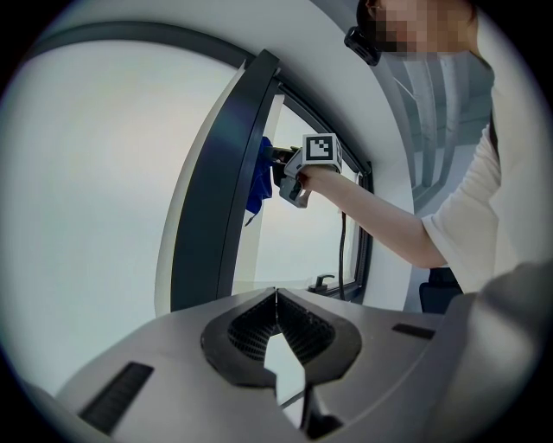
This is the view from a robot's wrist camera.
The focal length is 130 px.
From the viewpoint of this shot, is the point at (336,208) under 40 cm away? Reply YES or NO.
NO.
